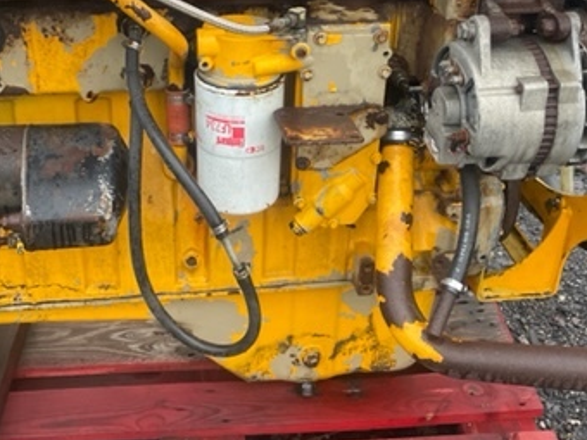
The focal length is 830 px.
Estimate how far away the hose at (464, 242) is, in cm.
121.8
